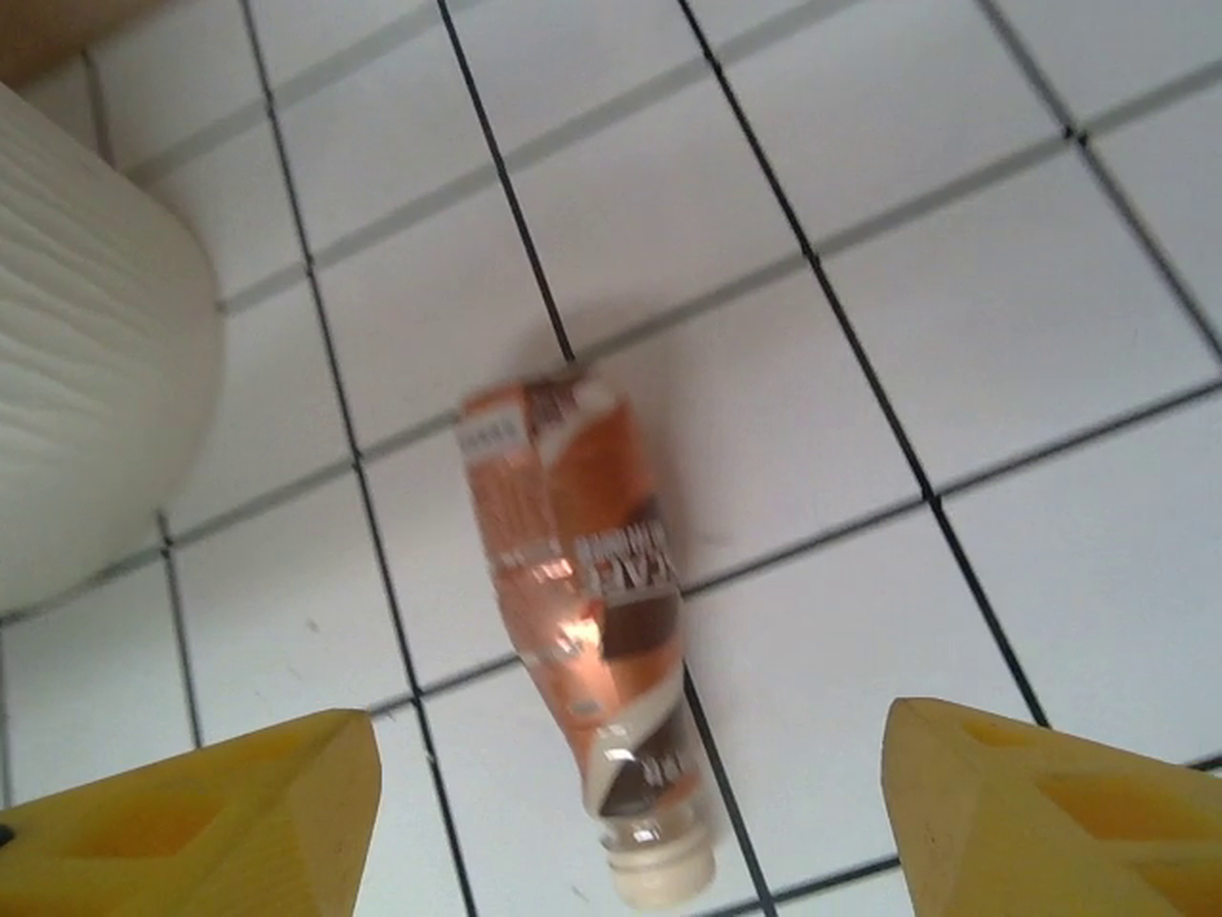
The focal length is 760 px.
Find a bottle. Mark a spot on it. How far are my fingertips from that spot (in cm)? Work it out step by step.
Where the fingertips would meet: pixel (627, 744), depth ≈ 9.3 cm
Bottle: pixel (558, 472), depth ≈ 23.2 cm
Ahead = object depth − fingertip depth = 23.2 − 9.3 = 13.9 cm
Right of the fingertips ≈ -1.8 cm
Down from the fingertips ≈ -3.2 cm
Straight-line distance = √(ahead² + right² + down²) = √(13.9² + (-1.8)² + (-3.2)²) = 14.4 cm
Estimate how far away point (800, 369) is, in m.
0.275
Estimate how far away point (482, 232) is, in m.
0.325
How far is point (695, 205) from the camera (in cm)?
30.1
